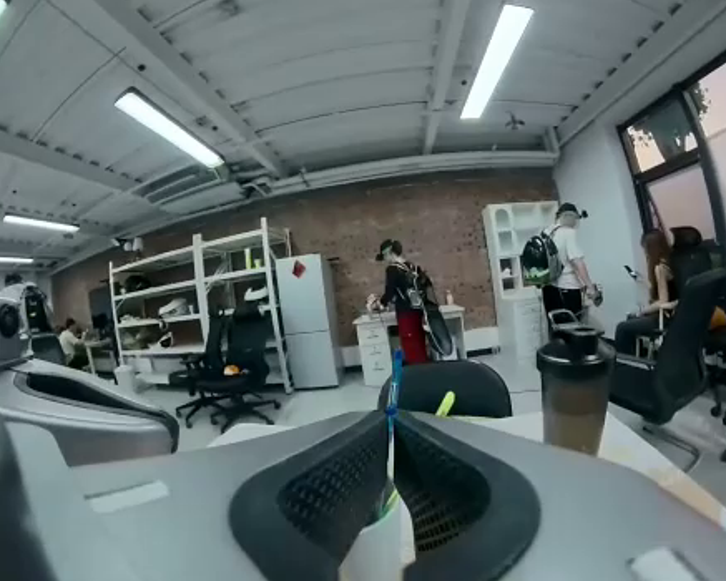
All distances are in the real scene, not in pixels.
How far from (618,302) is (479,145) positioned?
270.0cm

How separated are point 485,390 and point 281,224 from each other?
10.873 ft

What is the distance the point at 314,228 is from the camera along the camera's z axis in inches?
131.39

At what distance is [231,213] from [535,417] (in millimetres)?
4093

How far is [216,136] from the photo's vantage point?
2280 millimetres

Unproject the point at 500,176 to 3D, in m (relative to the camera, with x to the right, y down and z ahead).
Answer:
(1.842, -1.557, 2.948)

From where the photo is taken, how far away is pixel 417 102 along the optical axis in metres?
2.166

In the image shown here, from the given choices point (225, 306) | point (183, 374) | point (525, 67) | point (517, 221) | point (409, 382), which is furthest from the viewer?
point (225, 306)

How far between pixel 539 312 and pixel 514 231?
103.2cm

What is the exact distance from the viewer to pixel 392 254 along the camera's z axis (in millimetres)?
2520

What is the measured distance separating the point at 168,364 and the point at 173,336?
1.694ft

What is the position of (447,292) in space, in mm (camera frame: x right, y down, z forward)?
(1056, 34, 3043)

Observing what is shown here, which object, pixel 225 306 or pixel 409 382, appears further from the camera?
pixel 225 306

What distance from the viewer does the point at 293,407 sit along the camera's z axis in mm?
2368

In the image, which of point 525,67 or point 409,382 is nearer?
point 409,382

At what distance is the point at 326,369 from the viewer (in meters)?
2.732

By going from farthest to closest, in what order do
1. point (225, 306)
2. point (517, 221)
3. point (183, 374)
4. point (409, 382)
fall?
point (225, 306) → point (517, 221) → point (183, 374) → point (409, 382)

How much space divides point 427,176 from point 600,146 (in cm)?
215.8

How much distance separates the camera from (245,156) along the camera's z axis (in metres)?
2.813

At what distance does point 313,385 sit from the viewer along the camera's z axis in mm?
2760

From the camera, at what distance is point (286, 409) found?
235.3 centimetres

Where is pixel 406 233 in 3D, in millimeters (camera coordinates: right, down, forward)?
(548, -737, 3162)

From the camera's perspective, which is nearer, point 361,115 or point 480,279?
point 361,115
